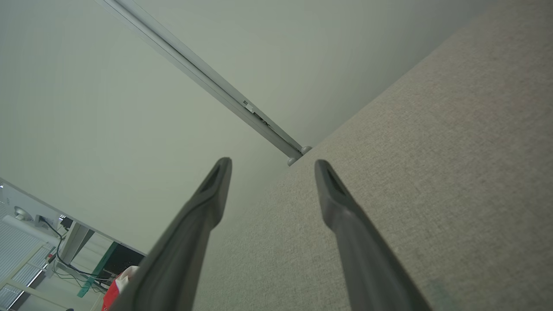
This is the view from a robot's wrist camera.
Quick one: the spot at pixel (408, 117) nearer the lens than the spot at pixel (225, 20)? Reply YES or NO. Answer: YES
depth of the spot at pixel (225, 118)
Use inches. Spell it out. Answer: twenty-eight inches
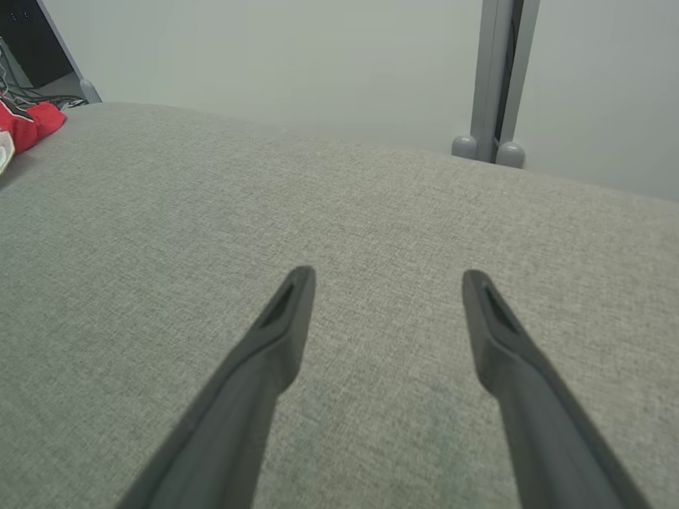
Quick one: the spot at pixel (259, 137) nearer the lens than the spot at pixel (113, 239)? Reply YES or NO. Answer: NO
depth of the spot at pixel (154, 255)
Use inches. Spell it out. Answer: nine inches
